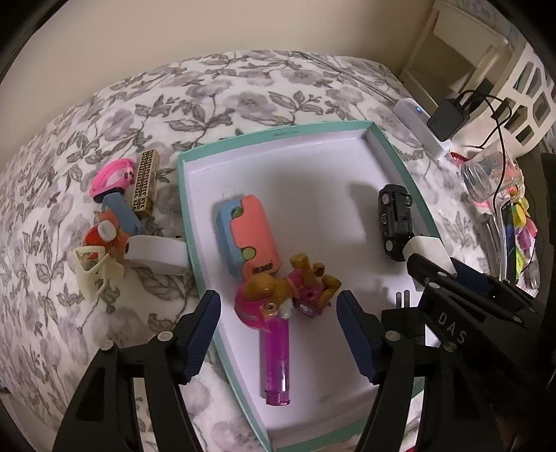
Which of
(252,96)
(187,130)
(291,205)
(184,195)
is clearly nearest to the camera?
(184,195)

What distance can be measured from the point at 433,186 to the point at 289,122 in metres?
0.21

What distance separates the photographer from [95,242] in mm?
139

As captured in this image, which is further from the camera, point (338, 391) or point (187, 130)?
point (187, 130)

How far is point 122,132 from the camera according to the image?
221mm

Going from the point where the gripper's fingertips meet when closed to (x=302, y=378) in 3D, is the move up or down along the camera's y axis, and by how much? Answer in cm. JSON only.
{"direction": "down", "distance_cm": 8.5}

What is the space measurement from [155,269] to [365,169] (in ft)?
0.79

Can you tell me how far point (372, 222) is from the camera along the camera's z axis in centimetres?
20.2

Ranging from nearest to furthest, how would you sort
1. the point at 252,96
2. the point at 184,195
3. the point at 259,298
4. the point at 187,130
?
the point at 259,298 → the point at 184,195 → the point at 187,130 → the point at 252,96

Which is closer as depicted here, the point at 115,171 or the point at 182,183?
the point at 182,183

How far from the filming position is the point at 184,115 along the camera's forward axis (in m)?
0.23

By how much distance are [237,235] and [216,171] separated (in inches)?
3.28

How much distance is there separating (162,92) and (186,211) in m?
0.26

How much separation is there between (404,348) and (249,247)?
13.0 cm

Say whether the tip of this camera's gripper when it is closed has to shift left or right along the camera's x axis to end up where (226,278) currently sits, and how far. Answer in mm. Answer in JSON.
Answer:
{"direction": "left", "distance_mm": 42}

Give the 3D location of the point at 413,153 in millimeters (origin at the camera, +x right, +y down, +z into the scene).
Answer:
(200, -125, 247)

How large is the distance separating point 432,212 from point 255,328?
24.7cm

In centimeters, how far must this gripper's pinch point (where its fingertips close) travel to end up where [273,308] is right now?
1.2

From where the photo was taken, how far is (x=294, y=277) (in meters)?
0.15

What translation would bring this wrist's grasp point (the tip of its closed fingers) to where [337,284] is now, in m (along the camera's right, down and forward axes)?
(0.047, 0.000, 0.025)

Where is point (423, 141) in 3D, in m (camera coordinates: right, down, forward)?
(0.232, -0.154, 0.254)

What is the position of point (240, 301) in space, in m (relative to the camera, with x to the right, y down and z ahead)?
(-0.024, 0.041, 0.135)

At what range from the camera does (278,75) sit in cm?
27.4

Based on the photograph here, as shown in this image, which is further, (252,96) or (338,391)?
(252,96)

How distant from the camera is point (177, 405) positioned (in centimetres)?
4.0

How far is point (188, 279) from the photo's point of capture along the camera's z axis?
6.89 inches

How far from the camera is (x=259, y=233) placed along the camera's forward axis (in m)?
0.17
